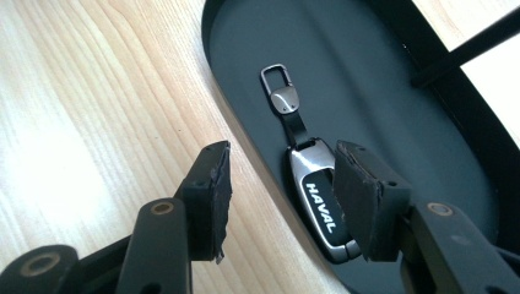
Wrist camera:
Input: i need the depth for the black tray
No need to be exact. Write numbers in words.
Output: twenty-two centimetres
Input: Estimate the camera's range to the metal key clasp. No need to be exact. Write numbers in words.
Output: twenty-one centimetres
Input: How wide is the metal key clasp, so I know how far to open the claw? No need to be exact. Write numbers in words.
Output: two centimetres
